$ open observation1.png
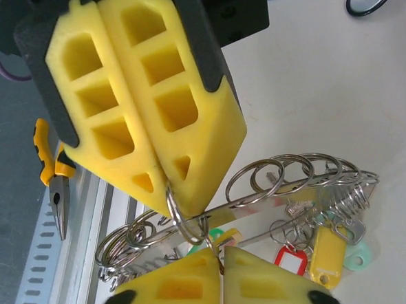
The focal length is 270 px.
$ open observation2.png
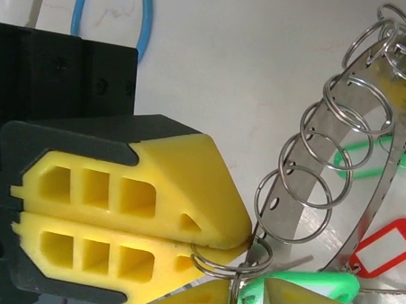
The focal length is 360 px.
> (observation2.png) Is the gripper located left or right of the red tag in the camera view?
left
